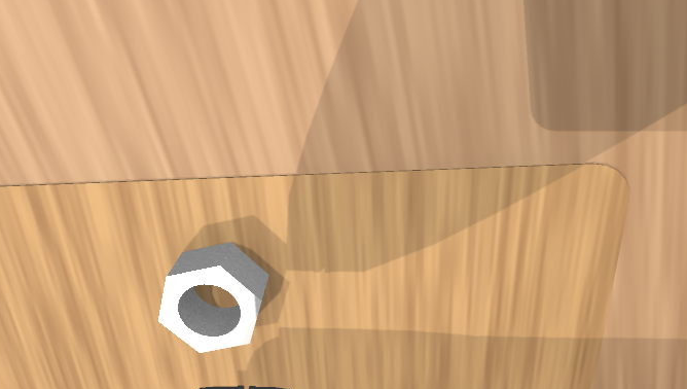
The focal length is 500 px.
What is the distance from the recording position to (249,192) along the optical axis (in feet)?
0.336

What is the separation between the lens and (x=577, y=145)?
0.321ft

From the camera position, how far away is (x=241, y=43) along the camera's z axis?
92 mm

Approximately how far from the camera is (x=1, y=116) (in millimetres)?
98

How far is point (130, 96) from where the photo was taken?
96mm

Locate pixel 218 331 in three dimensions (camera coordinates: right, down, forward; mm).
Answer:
(-26, 29, 105)

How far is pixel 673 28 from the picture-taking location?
0.089 metres

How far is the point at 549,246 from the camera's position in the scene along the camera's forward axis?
10.6 centimetres

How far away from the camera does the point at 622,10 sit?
0.290 ft

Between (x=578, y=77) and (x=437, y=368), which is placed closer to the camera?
(x=578, y=77)

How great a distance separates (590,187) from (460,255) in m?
0.029

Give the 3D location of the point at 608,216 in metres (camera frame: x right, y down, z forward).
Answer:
(0.055, 0.005, 0.103)

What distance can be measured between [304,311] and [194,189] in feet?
0.120

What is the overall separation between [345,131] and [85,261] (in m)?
0.064

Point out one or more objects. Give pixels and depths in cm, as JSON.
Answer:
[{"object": "nut", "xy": [204, 316], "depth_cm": 10.9}]

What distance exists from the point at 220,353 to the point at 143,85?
0.207 feet
